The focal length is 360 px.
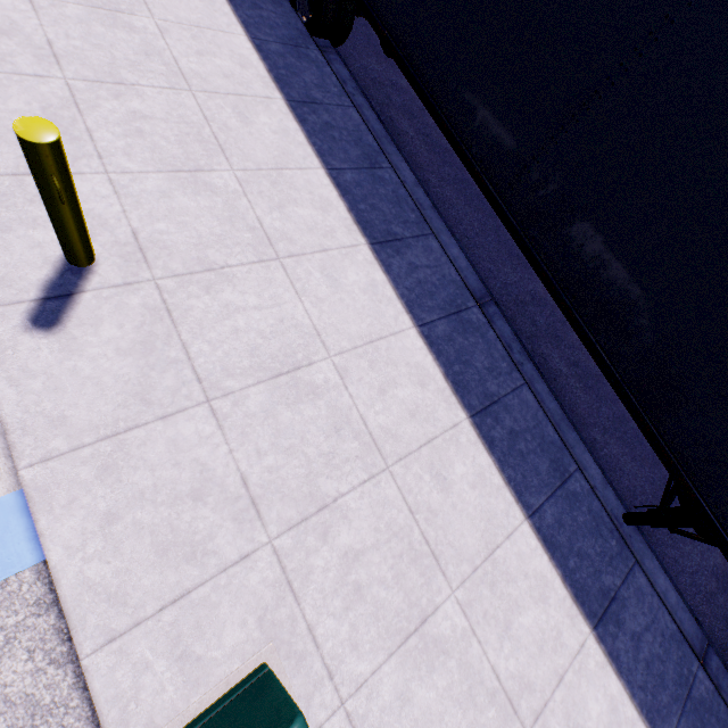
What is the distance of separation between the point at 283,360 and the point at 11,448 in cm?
202

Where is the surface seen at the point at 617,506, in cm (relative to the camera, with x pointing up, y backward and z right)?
(-184, -469, 326)

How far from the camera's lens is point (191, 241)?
3631mm

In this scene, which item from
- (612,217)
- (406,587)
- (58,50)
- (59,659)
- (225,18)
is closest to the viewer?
(59,659)

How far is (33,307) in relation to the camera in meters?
2.83

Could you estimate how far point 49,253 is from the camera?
3.03 metres

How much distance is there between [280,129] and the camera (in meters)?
4.84

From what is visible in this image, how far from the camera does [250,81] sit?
4969 millimetres

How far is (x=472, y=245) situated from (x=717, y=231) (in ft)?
11.2

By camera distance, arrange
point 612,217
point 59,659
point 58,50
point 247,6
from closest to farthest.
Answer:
point 59,659, point 612,217, point 58,50, point 247,6

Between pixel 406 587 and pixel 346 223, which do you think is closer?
pixel 406 587

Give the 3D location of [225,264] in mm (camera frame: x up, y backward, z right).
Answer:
(1010, -3693, -1402)

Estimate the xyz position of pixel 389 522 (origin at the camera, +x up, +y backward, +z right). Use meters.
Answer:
(-1.46, -3.36, 0.24)

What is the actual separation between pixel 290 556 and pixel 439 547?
1437mm

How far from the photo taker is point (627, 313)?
12.3 ft

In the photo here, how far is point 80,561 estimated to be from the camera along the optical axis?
7.79 ft

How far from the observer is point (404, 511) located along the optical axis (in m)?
3.46

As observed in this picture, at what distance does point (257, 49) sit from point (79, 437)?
580cm

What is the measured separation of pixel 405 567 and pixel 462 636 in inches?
30.8

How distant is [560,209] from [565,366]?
2.84 metres

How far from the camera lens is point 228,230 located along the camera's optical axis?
387cm

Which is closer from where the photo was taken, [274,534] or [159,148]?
[274,534]

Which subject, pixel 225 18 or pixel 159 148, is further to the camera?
pixel 225 18
